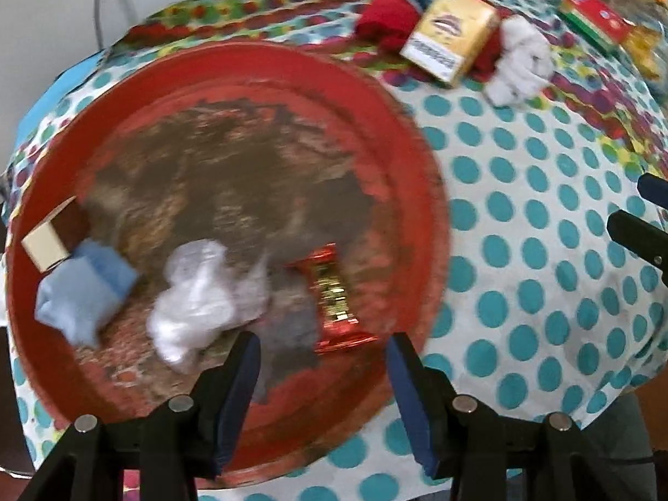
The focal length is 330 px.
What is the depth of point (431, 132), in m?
0.248
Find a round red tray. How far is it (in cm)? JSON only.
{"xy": [272, 149], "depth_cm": 24.6}
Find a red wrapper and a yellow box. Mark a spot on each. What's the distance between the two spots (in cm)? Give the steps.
Red wrapper: at (341, 331), depth ≈ 18.0 cm
Yellow box: at (447, 38), depth ≈ 22.9 cm
Difference in the image plane ≈ 24.4 cm
Depth difference = 22.9 - 18.0 = 4.9 cm
Straight-line distance = sqrt(difference in the image plane^2 + depth difference^2) = sqrt(24.4^2 + 4.9^2) = 24.9 cm
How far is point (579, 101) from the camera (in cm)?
26.6
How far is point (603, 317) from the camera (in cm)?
19.0
